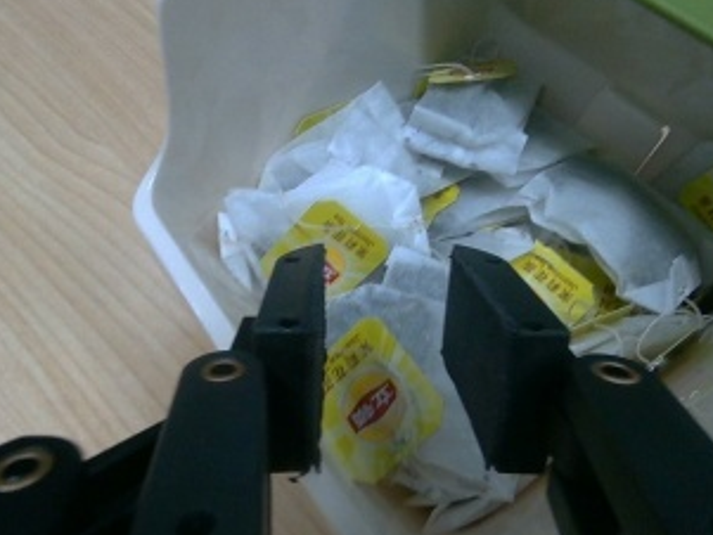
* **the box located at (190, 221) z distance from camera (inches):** 6
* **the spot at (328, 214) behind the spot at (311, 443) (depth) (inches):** 3
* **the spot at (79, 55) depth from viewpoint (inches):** 10
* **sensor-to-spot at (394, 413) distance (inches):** 5
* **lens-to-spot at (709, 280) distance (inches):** 6
